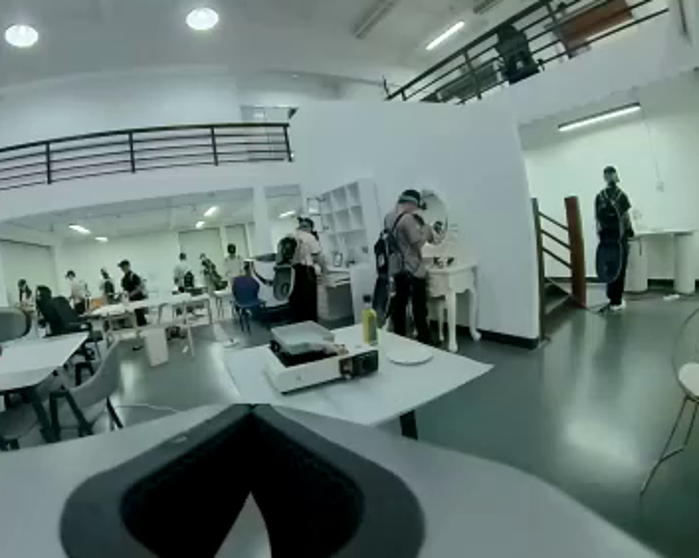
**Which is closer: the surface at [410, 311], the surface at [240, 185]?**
The surface at [410, 311]

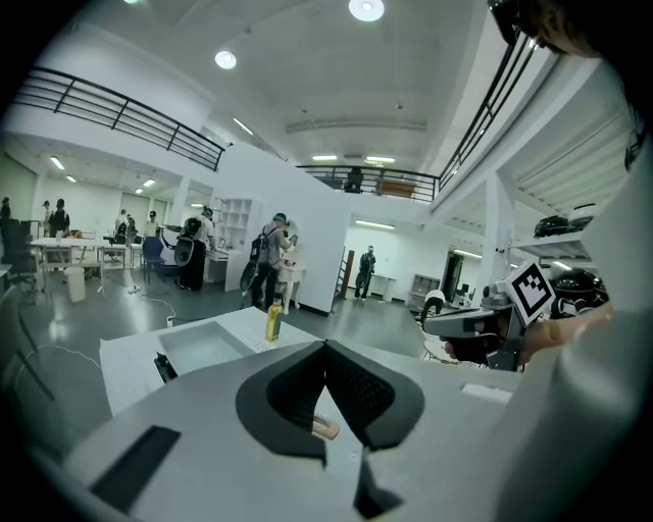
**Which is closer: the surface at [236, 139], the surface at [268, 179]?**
The surface at [268, 179]

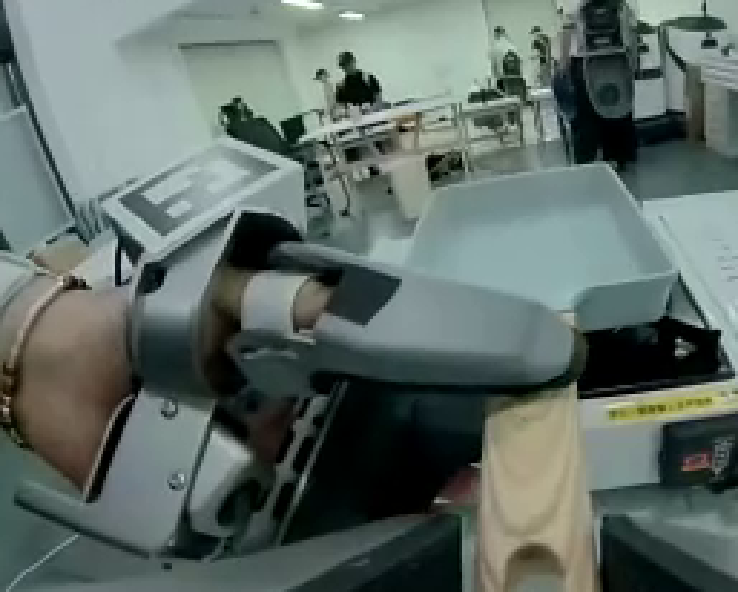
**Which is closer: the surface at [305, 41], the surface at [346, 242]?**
The surface at [346, 242]

